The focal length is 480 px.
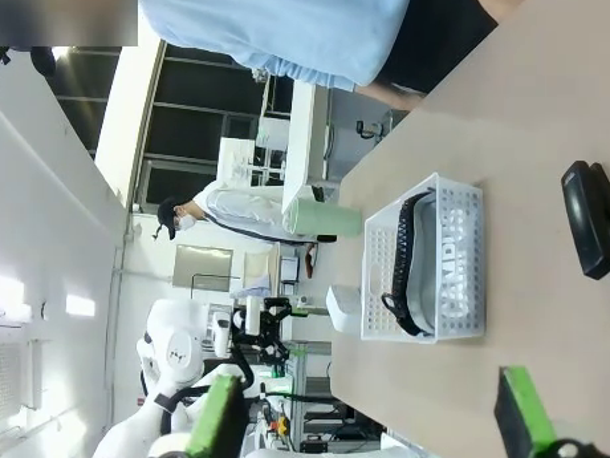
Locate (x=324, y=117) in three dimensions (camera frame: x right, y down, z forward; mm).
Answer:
(78, -476, 2004)

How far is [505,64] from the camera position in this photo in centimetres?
56.4

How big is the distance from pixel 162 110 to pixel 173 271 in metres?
1.809

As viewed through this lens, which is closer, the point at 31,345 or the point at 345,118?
the point at 31,345

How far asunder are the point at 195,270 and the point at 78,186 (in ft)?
5.111

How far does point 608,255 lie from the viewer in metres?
0.320

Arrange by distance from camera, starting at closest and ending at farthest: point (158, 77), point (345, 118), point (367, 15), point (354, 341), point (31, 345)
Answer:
point (367, 15)
point (354, 341)
point (31, 345)
point (345, 118)
point (158, 77)

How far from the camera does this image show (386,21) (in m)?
0.725

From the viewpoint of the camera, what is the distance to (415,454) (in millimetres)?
941

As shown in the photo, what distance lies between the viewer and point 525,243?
49.8 centimetres

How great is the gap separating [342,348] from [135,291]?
14.009ft

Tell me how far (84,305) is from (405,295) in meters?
3.952

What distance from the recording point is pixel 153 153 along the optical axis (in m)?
5.241

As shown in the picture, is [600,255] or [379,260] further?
[379,260]

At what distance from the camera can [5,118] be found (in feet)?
7.718

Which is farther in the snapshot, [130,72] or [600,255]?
[130,72]

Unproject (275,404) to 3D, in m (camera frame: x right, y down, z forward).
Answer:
(-0.168, 0.921, 2.408)

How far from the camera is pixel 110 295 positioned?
473.0 cm

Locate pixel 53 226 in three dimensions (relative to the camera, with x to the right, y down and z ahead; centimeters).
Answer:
(-186.1, -2.3, 320.5)

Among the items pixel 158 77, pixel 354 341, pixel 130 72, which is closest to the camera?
pixel 354 341

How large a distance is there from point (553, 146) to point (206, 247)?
15.013 feet

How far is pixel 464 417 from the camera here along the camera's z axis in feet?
1.885

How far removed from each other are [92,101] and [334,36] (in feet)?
14.719
